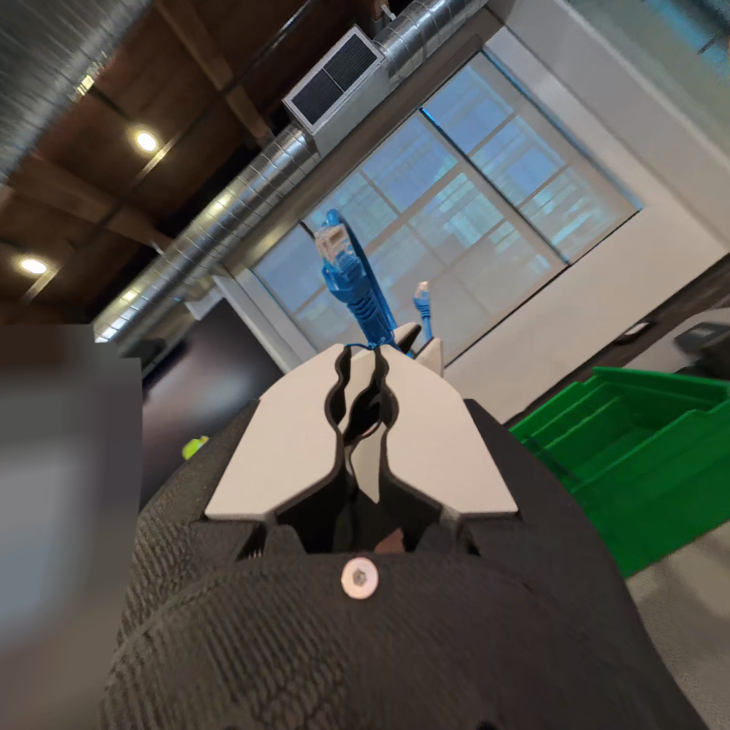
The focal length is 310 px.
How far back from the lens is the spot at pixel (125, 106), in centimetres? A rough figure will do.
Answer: Around 200 centimetres.
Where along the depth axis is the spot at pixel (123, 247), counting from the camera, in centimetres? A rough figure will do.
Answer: 273 centimetres or so.
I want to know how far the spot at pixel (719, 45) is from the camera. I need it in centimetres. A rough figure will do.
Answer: Depth: 253 centimetres.
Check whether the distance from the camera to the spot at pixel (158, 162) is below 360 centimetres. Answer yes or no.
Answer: yes
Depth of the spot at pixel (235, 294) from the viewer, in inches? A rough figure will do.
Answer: The spot at pixel (235, 294) sits about 111 inches away.
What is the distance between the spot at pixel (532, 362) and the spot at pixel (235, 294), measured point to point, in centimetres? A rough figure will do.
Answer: I'd say 275 centimetres.
